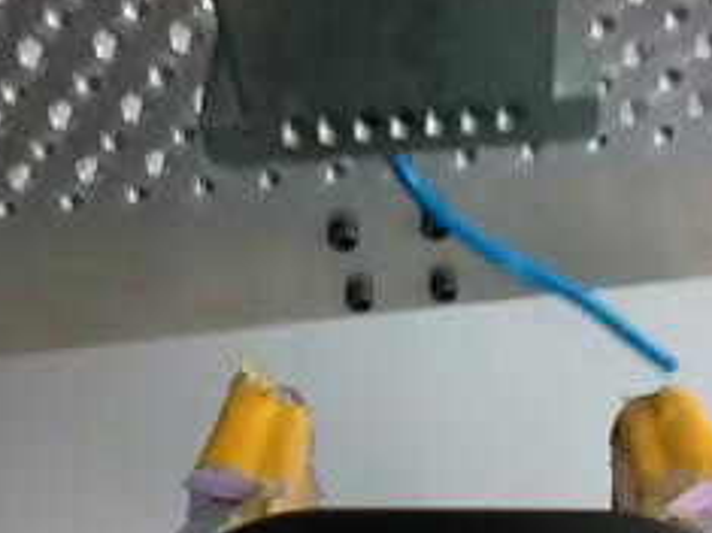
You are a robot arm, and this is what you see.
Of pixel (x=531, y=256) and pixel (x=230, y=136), pixel (x=531, y=256) is lower.
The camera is 21.5 centimeters above the table.
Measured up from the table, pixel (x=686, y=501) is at 16.2 centimeters.
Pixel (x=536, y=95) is 13.4 centimeters above the table.
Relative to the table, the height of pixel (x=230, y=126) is 13.5 centimeters.
